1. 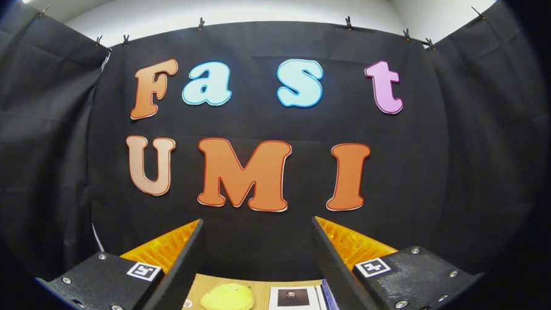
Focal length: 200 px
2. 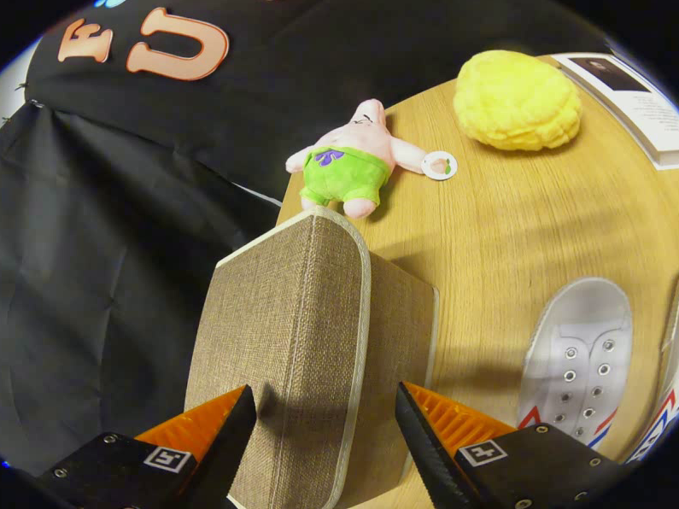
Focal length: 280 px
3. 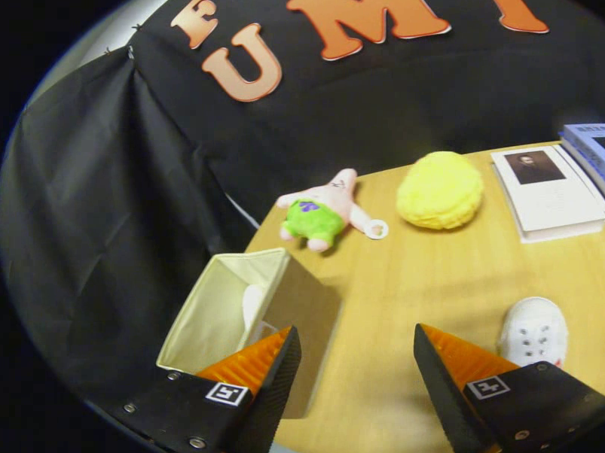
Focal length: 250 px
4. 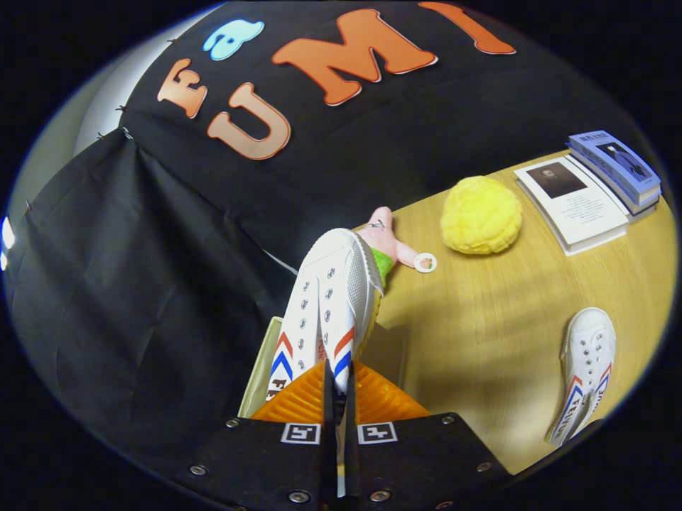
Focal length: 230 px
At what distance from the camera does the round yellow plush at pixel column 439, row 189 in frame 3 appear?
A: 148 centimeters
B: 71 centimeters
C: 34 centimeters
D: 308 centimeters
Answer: C: 34 centimeters
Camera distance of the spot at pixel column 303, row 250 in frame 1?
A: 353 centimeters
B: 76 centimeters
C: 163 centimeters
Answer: B: 76 centimeters
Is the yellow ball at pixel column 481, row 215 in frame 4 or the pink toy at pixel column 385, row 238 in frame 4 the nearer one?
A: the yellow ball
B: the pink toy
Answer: A: the yellow ball
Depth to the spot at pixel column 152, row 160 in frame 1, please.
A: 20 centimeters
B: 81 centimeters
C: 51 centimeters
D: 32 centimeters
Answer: B: 81 centimeters
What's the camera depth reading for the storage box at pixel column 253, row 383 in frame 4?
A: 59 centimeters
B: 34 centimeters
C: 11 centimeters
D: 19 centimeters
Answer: B: 34 centimeters
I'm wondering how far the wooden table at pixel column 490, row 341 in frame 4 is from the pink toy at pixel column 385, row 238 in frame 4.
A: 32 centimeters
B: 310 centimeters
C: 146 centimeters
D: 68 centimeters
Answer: A: 32 centimeters
